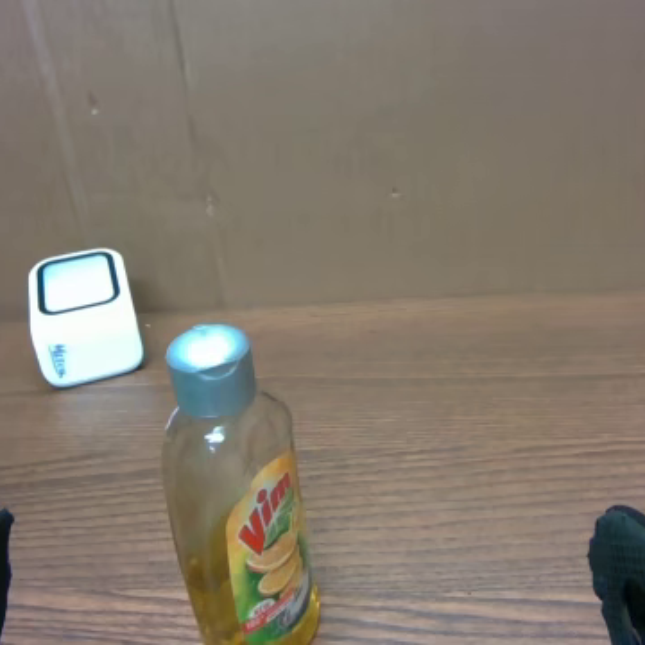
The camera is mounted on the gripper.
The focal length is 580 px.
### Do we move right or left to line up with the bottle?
Left

